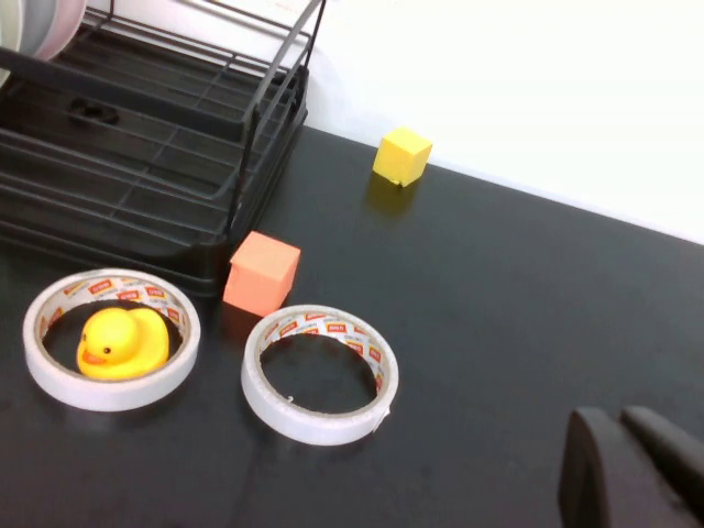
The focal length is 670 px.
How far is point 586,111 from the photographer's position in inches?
25.74

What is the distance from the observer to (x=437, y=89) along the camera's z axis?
2.157 feet

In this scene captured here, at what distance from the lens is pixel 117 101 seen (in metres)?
0.36

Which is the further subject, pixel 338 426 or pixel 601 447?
pixel 338 426

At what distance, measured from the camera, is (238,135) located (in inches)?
14.20

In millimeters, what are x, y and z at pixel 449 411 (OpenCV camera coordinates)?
(64, 86, 432)

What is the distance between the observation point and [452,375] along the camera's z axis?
0.46m

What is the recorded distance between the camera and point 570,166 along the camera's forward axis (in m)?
0.69

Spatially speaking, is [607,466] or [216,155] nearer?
[607,466]

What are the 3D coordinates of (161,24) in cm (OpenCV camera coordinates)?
(-18.9, -25.4, 67.2)

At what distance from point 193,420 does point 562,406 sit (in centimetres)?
25.3

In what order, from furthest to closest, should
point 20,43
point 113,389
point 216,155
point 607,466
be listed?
point 216,155, point 20,43, point 113,389, point 607,466

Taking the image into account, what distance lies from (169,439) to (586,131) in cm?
50.8

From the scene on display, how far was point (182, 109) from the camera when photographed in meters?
0.35

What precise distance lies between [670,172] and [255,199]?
0.43 m

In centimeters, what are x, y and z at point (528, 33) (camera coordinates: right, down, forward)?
(16.3, -22.4, 61.4)

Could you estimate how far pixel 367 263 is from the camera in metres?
0.53

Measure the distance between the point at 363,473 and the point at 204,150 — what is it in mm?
314

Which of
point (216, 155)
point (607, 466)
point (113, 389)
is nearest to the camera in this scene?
point (607, 466)

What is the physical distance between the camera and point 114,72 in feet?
2.03

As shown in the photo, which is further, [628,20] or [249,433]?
[628,20]

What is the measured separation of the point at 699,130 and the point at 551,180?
14.3 centimetres

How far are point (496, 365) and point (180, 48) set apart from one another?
0.45 metres
